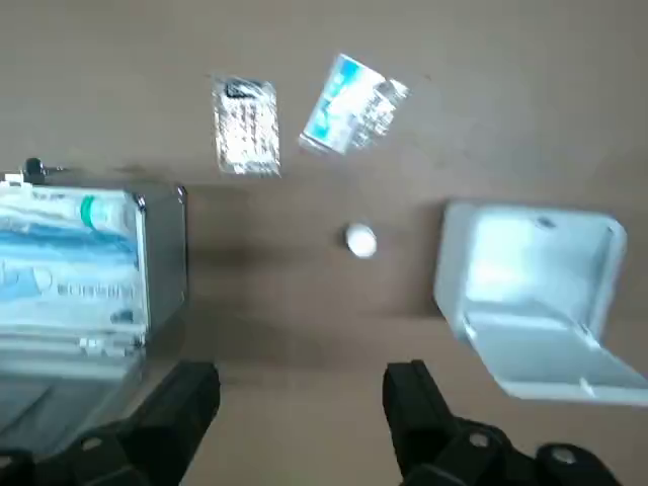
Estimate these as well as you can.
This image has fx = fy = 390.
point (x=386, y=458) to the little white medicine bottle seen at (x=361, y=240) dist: 36.3 centimetres
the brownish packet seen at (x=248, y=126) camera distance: 48.2 centimetres
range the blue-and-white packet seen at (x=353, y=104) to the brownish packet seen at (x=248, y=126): 13.1 centimetres
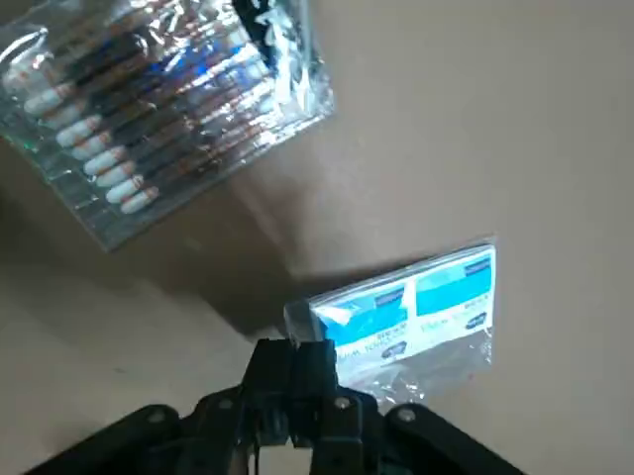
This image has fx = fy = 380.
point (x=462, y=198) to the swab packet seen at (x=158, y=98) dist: 13.6 centimetres
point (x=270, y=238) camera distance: 16.8 centimetres
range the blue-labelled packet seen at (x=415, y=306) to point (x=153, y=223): 13.0 centimetres
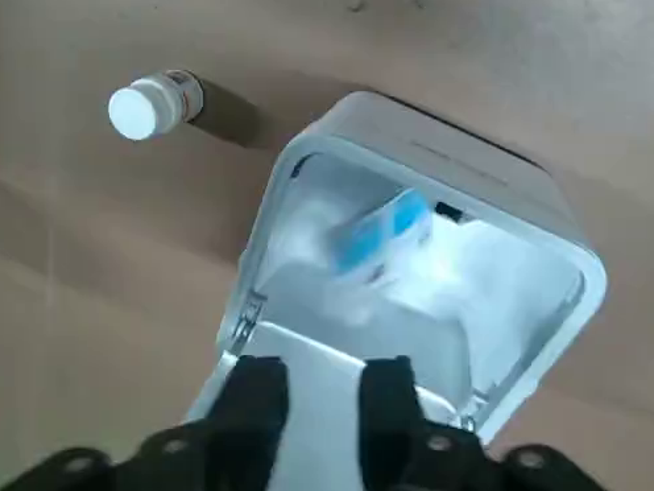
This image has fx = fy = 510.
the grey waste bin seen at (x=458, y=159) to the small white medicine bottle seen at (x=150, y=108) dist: 16.8 centimetres
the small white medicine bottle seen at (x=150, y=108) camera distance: 28.2 centimetres
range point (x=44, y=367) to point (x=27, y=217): 16.3 centimetres
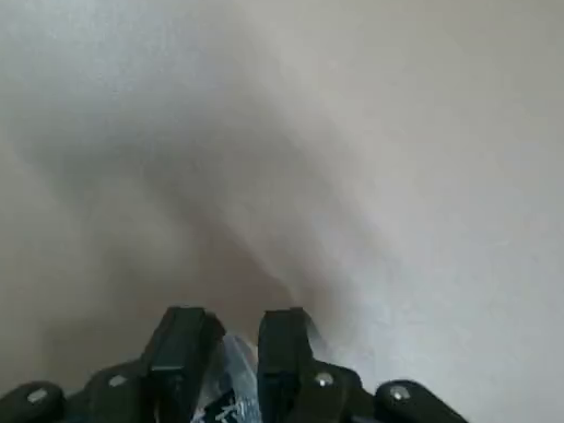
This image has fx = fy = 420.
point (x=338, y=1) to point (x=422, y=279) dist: 12.0 centimetres
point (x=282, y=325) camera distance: 13.1 centimetres
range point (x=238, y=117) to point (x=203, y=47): 3.3 centimetres
